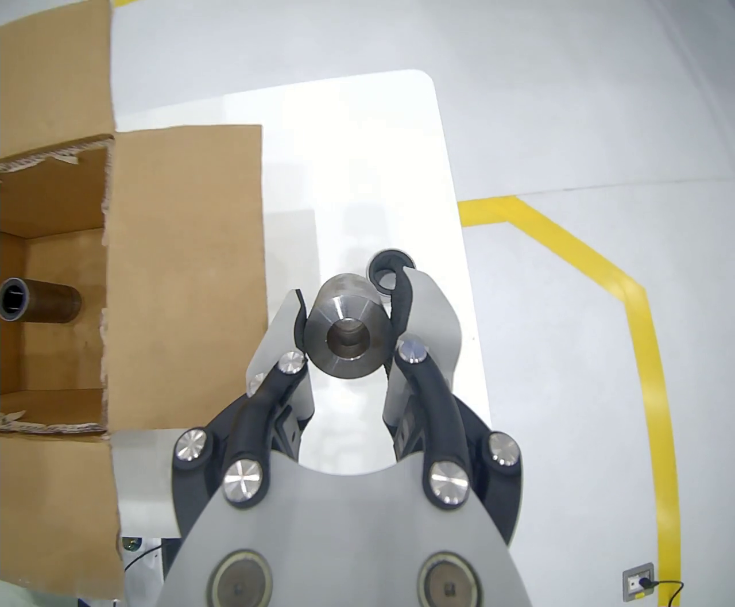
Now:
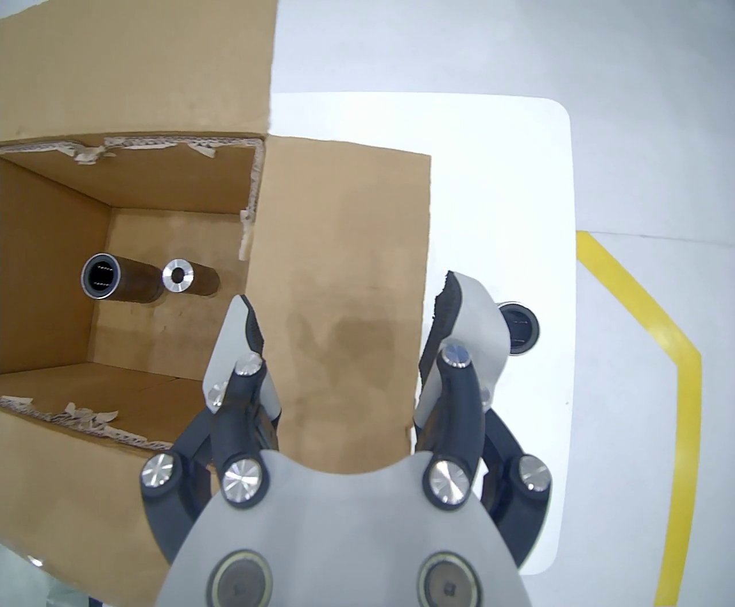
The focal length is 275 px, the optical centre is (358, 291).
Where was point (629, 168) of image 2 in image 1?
[544, 130]
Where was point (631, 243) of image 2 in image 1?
[557, 198]
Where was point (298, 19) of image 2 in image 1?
[211, 40]
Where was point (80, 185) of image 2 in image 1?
out of view
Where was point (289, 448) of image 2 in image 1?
[164, 404]
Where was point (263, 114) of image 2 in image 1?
[109, 116]
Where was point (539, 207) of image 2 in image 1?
[418, 166]
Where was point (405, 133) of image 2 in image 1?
[287, 121]
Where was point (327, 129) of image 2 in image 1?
hidden
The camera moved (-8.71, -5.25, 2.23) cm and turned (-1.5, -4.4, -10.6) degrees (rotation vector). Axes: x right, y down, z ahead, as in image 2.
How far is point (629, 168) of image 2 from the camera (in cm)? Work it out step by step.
Same point in image 1: (544, 130)
Lens distortion: too large to triangulate
Depth by eye ≈ 90.7 cm
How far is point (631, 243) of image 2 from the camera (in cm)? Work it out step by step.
Same point in image 1: (557, 198)
Lens distortion: too large to triangulate
Depth by eye ≈ 87.1 cm
